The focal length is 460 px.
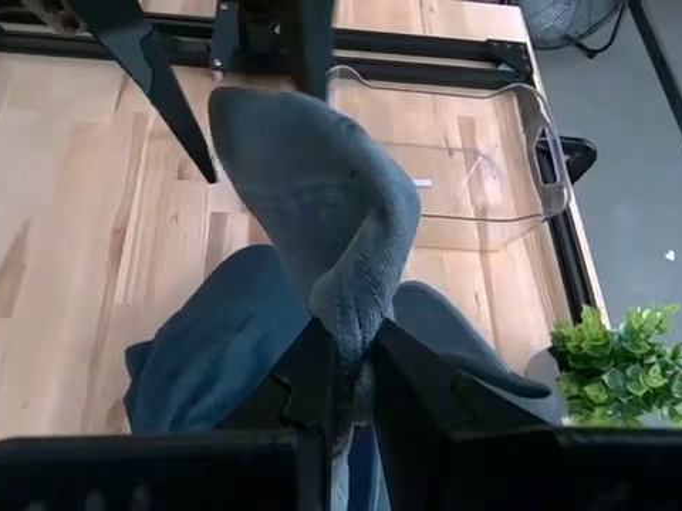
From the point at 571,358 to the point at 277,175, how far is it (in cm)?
34.0

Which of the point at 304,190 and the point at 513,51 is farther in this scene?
the point at 513,51

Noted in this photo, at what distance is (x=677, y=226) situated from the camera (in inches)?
68.07

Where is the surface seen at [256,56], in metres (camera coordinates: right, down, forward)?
(-0.111, -0.262, 0.597)

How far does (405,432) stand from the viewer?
0.072 meters

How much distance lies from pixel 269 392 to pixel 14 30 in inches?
28.33

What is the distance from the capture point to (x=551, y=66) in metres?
2.000

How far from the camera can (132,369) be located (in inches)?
16.00

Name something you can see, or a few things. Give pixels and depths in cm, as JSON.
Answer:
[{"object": "hat", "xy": [348, 334], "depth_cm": 10.5}]

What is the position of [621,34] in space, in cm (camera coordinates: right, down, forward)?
(127.9, -101.1, 217.4)

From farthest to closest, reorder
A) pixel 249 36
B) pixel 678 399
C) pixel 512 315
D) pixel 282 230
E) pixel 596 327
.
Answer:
pixel 249 36, pixel 512 315, pixel 596 327, pixel 678 399, pixel 282 230

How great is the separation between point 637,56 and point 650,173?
0.666 m

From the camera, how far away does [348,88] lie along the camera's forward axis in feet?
2.066

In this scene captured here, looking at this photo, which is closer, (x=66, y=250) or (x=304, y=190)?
(x=304, y=190)

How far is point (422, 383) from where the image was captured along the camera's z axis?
71 millimetres

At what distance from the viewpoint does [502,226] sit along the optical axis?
494mm

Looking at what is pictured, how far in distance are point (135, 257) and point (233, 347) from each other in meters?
0.183

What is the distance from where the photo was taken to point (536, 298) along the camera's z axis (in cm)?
53.4
